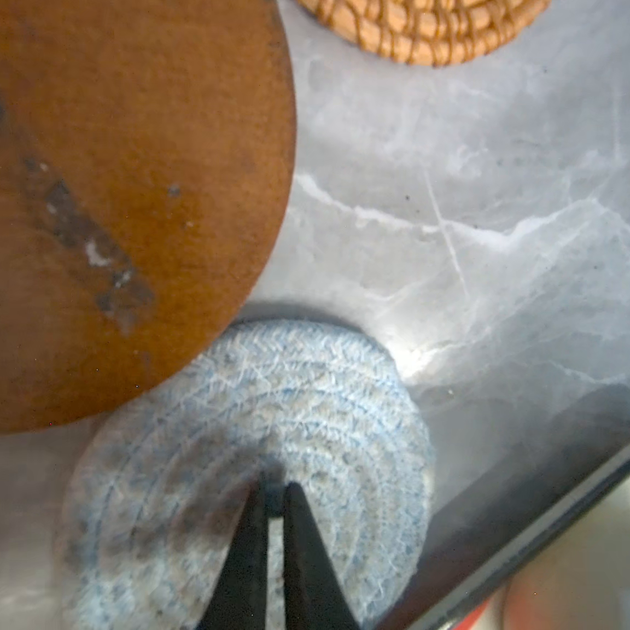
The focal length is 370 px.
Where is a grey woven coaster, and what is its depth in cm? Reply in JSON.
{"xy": [304, 406], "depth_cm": 9.4}
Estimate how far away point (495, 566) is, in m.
0.117
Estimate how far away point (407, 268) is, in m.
0.103
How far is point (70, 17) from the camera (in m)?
0.061
